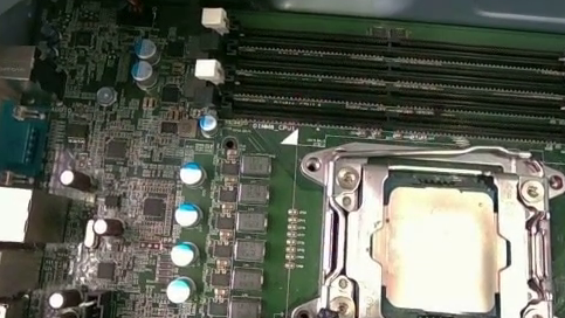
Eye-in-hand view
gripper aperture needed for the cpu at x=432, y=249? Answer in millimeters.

It's about 47 mm across.

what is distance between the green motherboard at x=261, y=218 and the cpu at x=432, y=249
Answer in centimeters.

I get 6.2 cm.

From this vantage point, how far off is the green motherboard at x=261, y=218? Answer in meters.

Depth: 0.168 m.

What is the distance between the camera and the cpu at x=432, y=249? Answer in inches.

6.5 in, roughly.

